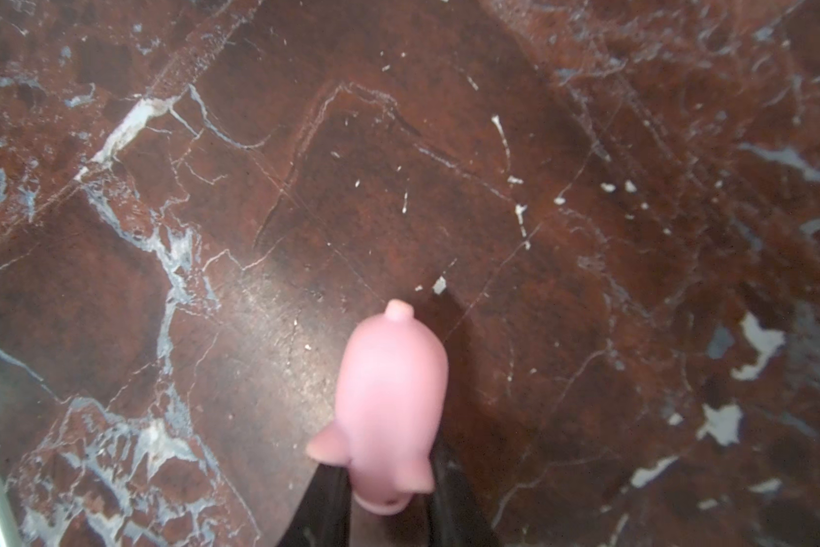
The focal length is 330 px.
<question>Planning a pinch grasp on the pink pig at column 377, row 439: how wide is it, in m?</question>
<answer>It measures about 0.027 metres.</answer>
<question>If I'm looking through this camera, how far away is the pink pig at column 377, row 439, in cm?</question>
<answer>Estimated at 7.9 centimetres.</answer>
